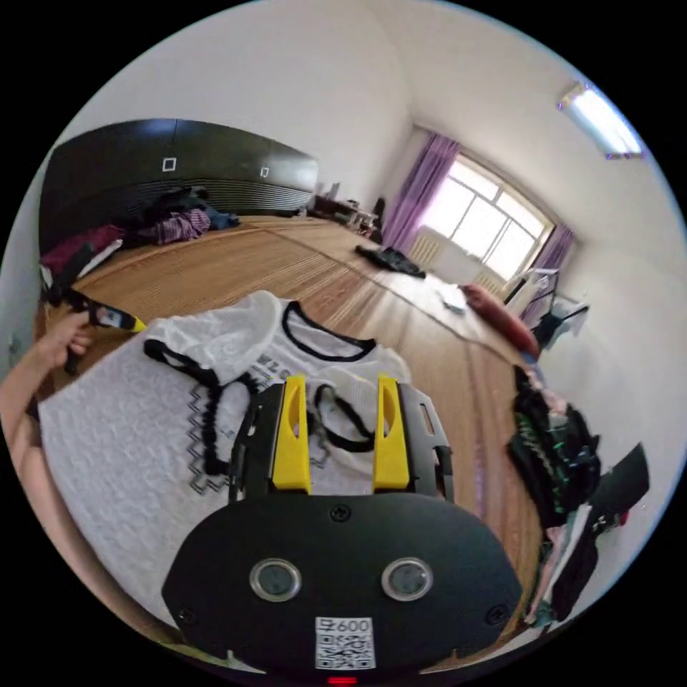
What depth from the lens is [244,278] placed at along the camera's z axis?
0.585 metres

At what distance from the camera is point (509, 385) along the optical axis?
68.4 centimetres

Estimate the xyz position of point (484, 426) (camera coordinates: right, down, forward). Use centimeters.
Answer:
(42.3, 21.9, 48.7)

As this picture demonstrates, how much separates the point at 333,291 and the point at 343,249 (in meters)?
0.624

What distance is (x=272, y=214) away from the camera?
1.559 metres

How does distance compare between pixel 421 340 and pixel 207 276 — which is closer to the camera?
pixel 207 276

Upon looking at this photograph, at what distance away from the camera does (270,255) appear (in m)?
0.756

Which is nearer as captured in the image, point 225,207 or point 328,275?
point 328,275

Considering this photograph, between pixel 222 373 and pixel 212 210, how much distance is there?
1.257m

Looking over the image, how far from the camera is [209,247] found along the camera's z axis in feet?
2.114

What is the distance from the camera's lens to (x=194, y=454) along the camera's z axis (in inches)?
8.73

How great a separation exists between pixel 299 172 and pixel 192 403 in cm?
227.8

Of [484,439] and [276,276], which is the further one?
[276,276]

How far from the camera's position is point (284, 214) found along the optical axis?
64.33 inches

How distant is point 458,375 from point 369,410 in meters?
0.434

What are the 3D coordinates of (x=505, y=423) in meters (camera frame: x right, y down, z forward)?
(0.533, 0.231, 0.506)

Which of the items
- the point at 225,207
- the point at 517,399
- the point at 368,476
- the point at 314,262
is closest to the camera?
the point at 368,476

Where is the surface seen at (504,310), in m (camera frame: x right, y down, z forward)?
(1.191, -0.305, 1.183)

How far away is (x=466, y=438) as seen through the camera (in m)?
0.447

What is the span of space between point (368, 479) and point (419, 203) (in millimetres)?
4920

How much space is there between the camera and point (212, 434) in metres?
0.254

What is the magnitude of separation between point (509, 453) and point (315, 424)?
0.549 meters

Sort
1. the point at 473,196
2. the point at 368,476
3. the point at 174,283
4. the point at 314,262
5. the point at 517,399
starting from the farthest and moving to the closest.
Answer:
the point at 473,196, the point at 314,262, the point at 517,399, the point at 174,283, the point at 368,476
